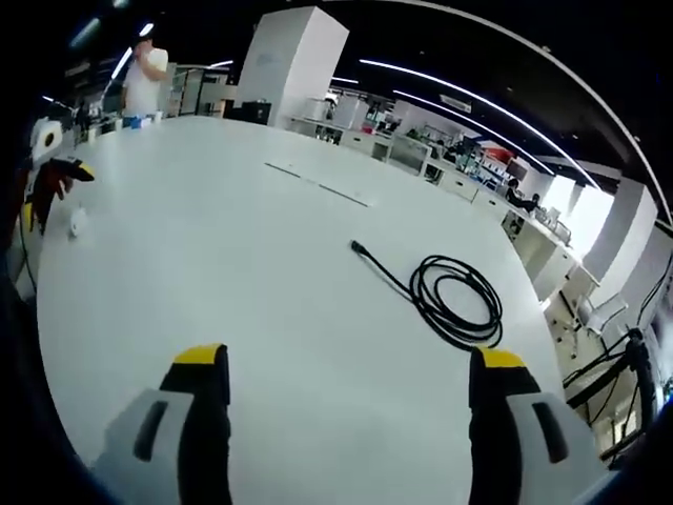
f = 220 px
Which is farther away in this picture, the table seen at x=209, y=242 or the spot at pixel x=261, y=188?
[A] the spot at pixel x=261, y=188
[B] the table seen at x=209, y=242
[A]
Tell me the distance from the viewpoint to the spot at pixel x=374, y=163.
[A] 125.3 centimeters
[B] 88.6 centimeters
[B]
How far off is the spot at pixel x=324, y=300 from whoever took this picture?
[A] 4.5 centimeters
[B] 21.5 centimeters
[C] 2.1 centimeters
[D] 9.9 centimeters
[B]
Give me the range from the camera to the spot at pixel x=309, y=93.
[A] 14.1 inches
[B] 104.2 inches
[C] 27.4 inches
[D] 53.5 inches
[B]
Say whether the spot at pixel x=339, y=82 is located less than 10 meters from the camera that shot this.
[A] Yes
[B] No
[A]
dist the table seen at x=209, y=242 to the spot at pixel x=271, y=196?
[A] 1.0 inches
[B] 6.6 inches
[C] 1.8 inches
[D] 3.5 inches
[B]
